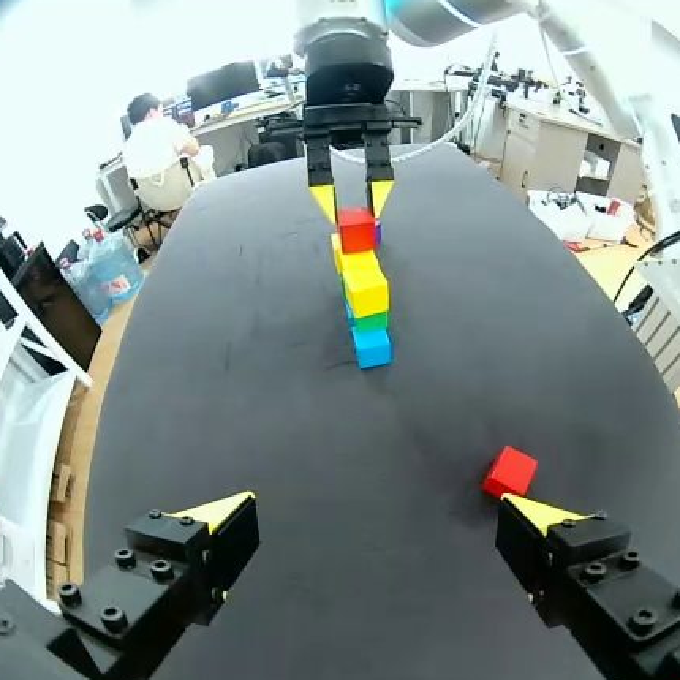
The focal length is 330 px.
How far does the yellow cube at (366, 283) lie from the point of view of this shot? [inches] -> 10.2
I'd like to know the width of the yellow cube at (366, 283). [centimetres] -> 3.3
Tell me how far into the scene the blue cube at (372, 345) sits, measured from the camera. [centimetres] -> 30.1
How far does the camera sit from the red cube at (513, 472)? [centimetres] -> 22.9
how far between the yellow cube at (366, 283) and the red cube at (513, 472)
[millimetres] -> 186
